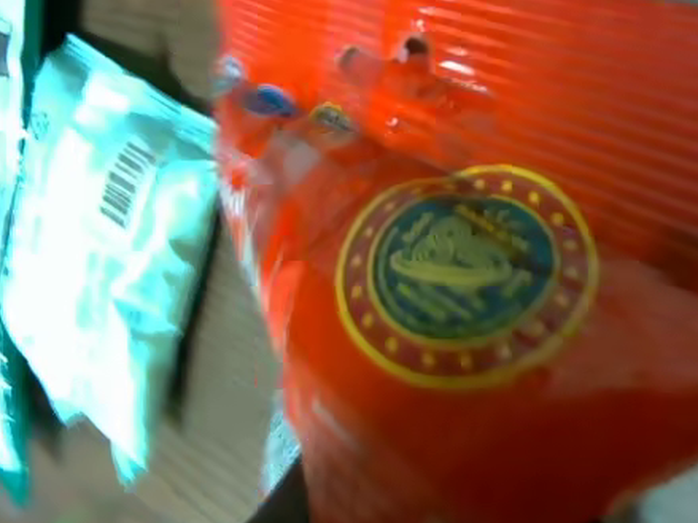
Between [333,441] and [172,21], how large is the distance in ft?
0.46

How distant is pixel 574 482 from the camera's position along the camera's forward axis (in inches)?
2.49

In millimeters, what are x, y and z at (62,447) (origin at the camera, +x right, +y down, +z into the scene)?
(-134, 88, 258)

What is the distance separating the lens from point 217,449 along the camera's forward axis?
0.19 metres

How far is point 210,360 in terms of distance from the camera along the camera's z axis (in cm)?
18.2

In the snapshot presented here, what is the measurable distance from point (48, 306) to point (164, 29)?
9.8cm

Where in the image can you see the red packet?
(538, 299)

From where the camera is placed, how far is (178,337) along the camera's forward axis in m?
0.18

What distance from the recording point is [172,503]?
217 millimetres

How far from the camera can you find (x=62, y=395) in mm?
194

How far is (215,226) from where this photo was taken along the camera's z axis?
0.545 feet

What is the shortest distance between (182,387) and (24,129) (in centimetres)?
10.2

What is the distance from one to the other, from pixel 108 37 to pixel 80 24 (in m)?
0.01

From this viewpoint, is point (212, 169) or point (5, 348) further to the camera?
point (5, 348)

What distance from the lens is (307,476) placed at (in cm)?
6.8

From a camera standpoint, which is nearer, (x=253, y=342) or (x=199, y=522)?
(x=253, y=342)

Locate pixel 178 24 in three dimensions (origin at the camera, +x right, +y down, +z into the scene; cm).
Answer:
(-4.9, -7.0, 15.8)

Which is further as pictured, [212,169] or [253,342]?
[253,342]
